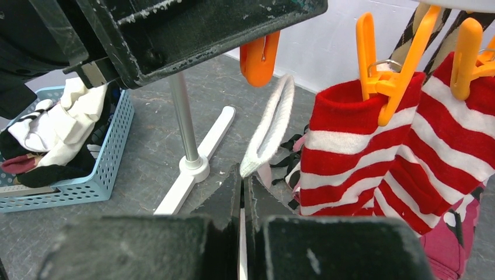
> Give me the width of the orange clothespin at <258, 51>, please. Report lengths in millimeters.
18mm
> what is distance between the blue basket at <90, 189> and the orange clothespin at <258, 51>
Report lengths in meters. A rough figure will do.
0.43m
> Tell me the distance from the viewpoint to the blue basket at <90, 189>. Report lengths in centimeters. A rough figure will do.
43cm
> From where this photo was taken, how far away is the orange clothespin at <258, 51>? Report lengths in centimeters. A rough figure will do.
12cm
